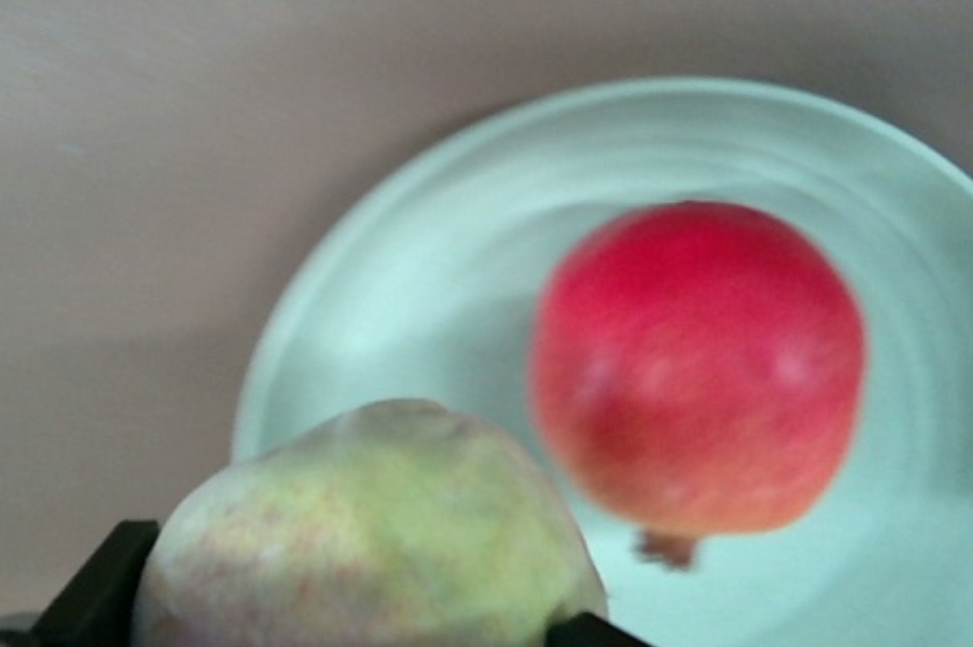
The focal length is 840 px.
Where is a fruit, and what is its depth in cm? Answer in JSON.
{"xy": [697, 359], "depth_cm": 18.1}
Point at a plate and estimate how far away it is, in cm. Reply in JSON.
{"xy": [902, 596], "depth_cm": 25.0}
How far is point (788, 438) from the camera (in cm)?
18.2
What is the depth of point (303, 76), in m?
0.225
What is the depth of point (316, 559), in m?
0.123
